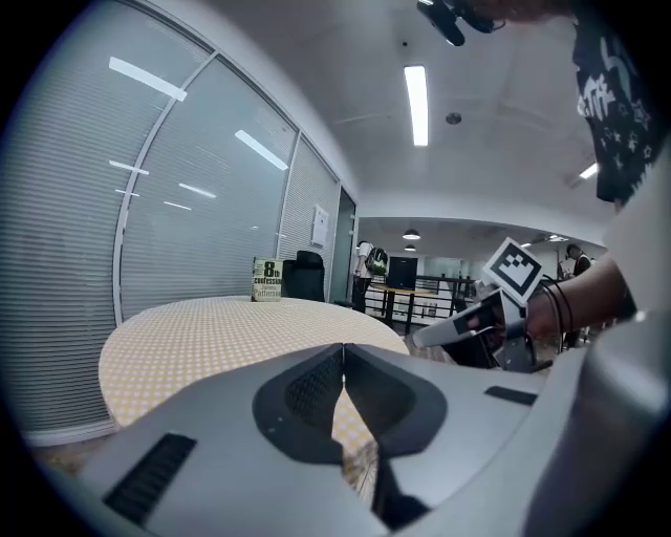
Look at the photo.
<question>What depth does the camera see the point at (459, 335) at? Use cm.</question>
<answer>Roughly 15 cm</answer>
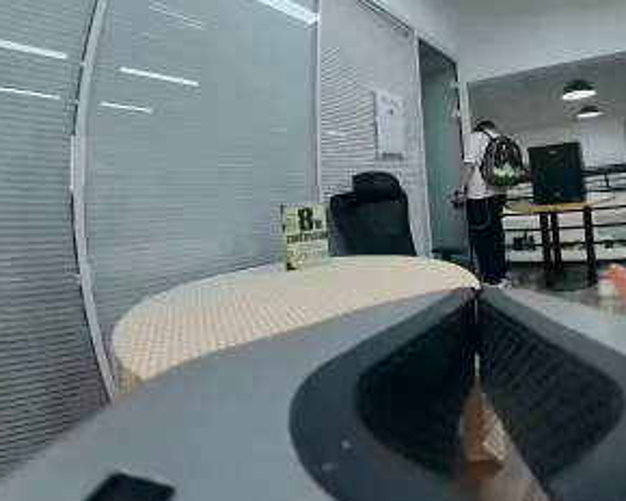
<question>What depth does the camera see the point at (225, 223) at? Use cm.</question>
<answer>Roughly 148 cm</answer>
